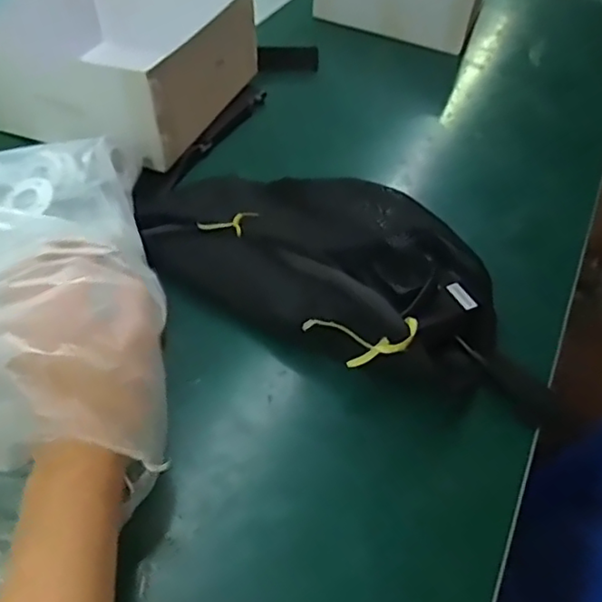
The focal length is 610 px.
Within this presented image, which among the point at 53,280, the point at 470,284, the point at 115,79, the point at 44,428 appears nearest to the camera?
the point at 44,428

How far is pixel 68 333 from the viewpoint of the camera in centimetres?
31.2

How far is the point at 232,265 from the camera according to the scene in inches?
17.96

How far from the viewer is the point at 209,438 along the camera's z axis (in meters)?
0.39

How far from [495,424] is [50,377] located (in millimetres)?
279

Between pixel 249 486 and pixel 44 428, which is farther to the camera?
pixel 249 486

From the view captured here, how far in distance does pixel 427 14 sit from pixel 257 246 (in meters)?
0.47

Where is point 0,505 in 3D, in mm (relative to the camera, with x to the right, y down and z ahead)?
(-162, 110, 327)

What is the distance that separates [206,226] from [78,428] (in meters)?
0.21

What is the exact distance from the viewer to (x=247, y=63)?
0.63 metres

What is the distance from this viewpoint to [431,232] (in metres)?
0.48

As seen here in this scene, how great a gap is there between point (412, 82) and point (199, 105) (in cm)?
34.3

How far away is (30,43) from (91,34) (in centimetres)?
8.0

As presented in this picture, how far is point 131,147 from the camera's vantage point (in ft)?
1.69

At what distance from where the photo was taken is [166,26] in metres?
0.68

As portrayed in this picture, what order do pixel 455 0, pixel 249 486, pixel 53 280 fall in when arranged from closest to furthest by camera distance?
pixel 53 280 < pixel 249 486 < pixel 455 0

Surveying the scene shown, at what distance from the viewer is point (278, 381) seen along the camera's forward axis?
1.363ft

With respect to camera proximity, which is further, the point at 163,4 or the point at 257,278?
the point at 163,4

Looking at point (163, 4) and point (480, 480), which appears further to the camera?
point (163, 4)

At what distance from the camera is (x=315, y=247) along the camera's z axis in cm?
47.2

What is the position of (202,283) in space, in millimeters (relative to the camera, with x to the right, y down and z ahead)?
(-74, -13, 458)

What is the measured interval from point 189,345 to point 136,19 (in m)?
0.44

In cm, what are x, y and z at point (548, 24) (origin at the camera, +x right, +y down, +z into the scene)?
(36.5, -41.0, 89.6)
